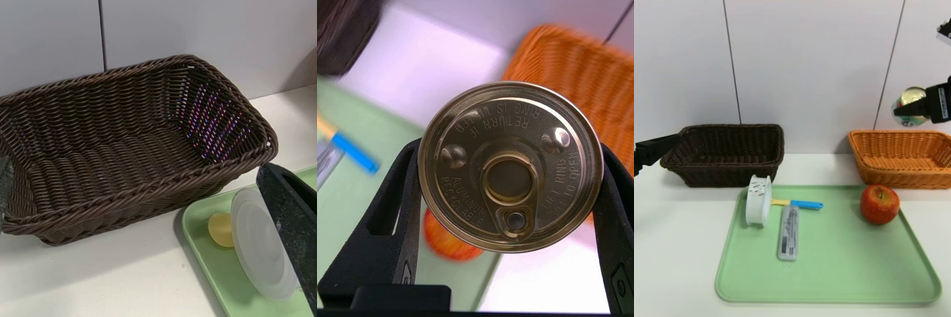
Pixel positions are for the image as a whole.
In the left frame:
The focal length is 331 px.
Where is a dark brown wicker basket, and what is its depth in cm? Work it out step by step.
Location: (111, 167)
Opposite edges: (104, 71), (146, 218)
Size in the image = √((146 - 104)² + (218 - 71)²) = 153 px
True size ≈ 19.1 cm
Distance from the camera = focal length · true size / size in the image = 331 · 19.1 / 153 = 41.3 cm
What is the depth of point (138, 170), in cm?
43.4
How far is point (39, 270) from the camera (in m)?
0.36
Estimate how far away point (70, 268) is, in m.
0.36
